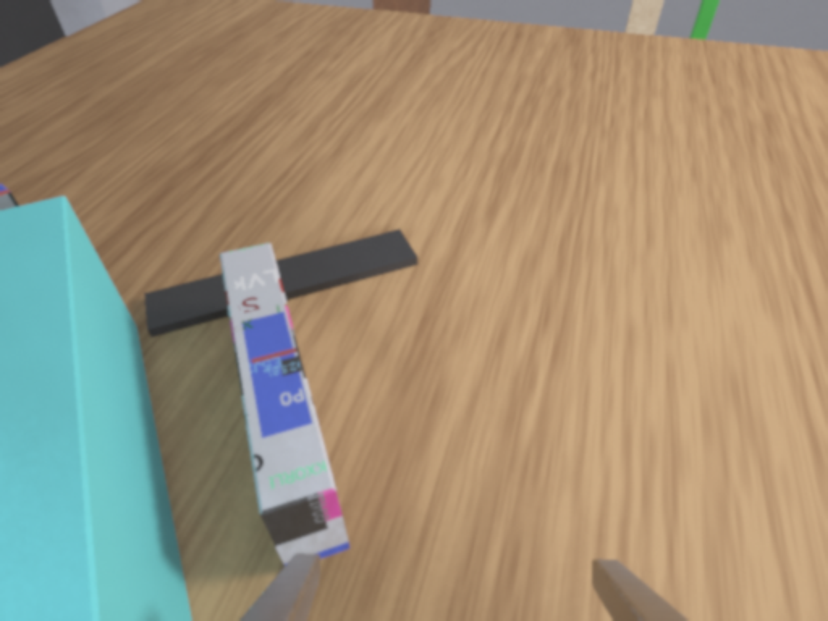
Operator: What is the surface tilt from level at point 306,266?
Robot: 0°.
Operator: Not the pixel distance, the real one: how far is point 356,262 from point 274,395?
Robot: 10.7 cm.
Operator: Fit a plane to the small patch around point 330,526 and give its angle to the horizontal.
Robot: 90°.
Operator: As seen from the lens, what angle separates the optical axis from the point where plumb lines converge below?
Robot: 45°.
